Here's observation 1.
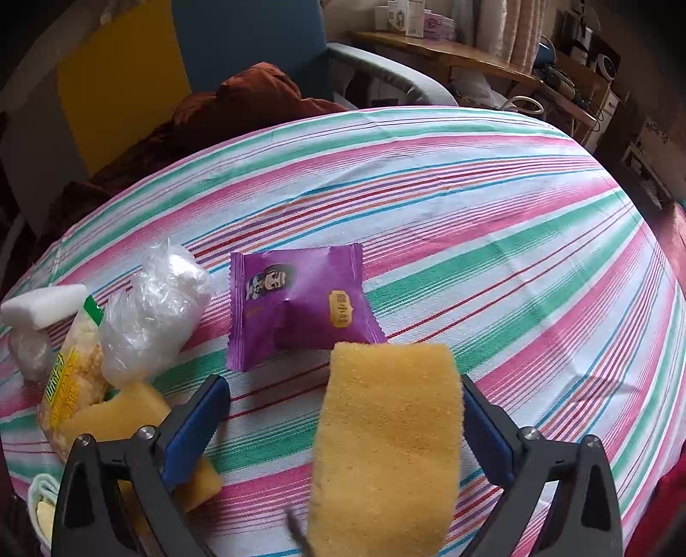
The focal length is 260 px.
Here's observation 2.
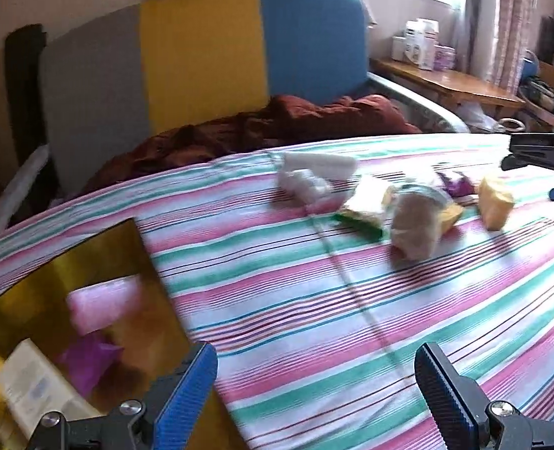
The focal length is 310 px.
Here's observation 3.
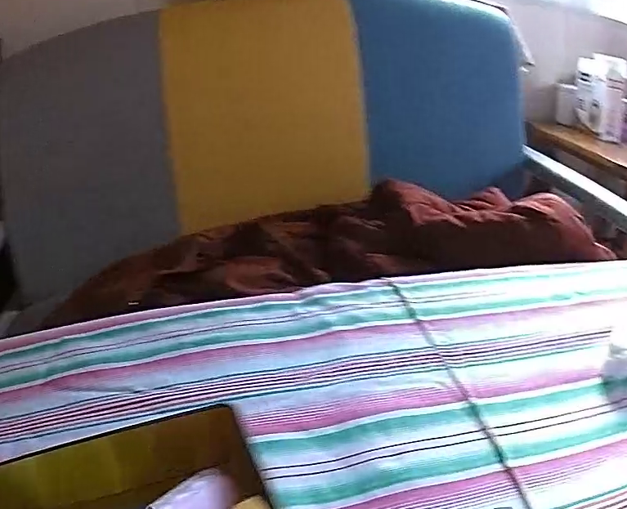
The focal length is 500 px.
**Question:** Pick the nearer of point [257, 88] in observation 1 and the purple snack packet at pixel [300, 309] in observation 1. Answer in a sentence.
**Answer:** Checking point [257, 88] in observation 1 against the purple snack packet at pixel [300, 309] in observation 1, the one with less depth is the purple snack packet at pixel [300, 309] in observation 1.

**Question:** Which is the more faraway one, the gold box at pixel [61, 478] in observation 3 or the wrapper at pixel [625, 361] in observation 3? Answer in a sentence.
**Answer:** Between the gold box at pixel [61, 478] in observation 3 and the wrapper at pixel [625, 361] in observation 3, the greater distance from the camera belongs to the wrapper.

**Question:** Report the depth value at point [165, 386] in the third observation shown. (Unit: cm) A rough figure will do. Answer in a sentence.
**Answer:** The distance between the lens and point [165, 386] in the third observation shown is 38 centimeters.

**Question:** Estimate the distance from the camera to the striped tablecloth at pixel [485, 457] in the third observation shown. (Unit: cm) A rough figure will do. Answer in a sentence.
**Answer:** The striped tablecloth at pixel [485, 457] in the third observation shown has a depth from the camera of 29 centimeters.

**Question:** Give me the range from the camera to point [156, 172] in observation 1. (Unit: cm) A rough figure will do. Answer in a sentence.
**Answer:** Point [156, 172] in observation 1 has a depth from the camera of 19 centimeters.

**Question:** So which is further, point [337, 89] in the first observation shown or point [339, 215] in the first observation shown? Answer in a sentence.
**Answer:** Out of point [337, 89] in the first observation shown and point [339, 215] in the first observation shown, the one further from the camera is point [337, 89] in the first observation shown.

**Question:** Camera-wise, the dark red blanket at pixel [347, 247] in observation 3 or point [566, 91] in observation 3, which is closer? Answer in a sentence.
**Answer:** Of the dark red blanket at pixel [347, 247] in observation 3 and point [566, 91] in observation 3, the shallower in depth is the dark red blanket at pixel [347, 247] in observation 3.

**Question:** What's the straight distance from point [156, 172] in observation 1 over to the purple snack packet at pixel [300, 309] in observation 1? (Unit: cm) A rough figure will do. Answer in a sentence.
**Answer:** Point [156, 172] in observation 1 and the purple snack packet at pixel [300, 309] in observation 1 sit about 23 centimeters from each other.

